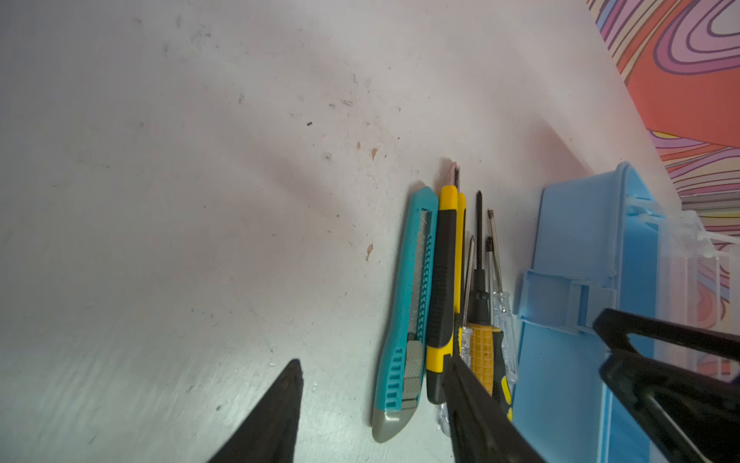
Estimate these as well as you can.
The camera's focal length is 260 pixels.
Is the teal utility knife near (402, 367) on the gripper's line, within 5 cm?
No
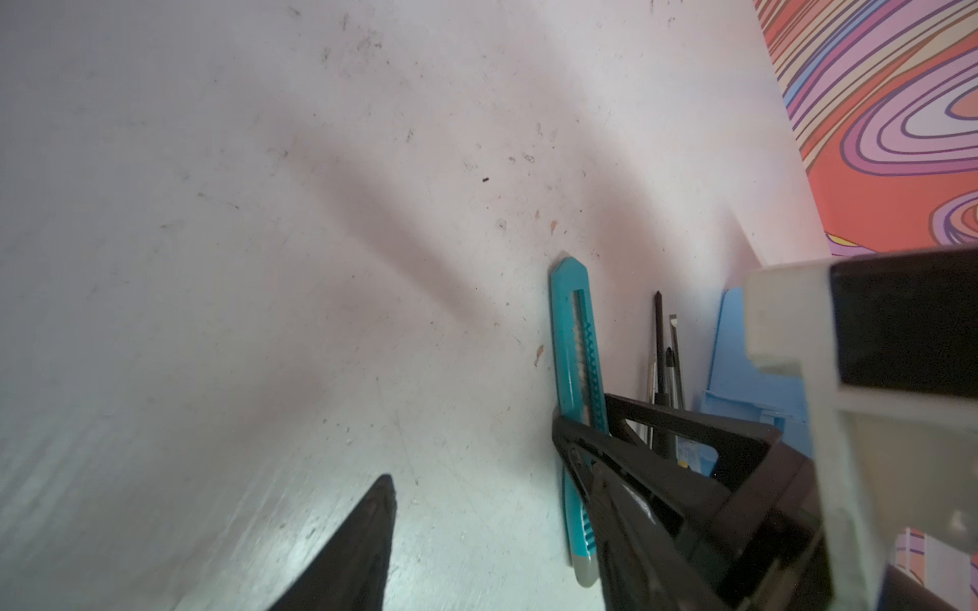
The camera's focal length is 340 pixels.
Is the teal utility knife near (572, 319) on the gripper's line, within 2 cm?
No
